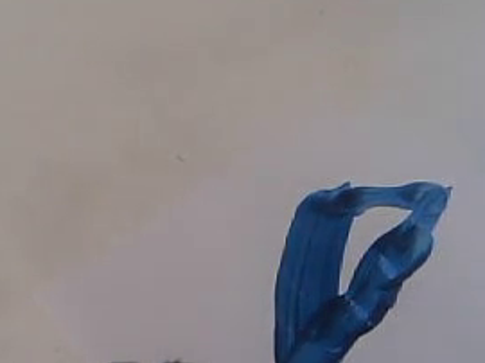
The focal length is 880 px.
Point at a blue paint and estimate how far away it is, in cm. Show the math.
Location: (322, 322)
Edges: (280, 267), (393, 304)
Size in pixels = √((393 - 280)² + (304 - 267)²) = 119 px
Real size ≈ 5.3 cm
Distance from the camera = focal length · real size / size in pixels = 880 · 5.3 / 119 = 39.2 cm
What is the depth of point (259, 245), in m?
0.430
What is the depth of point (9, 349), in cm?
41.3
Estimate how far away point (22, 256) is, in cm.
45.2
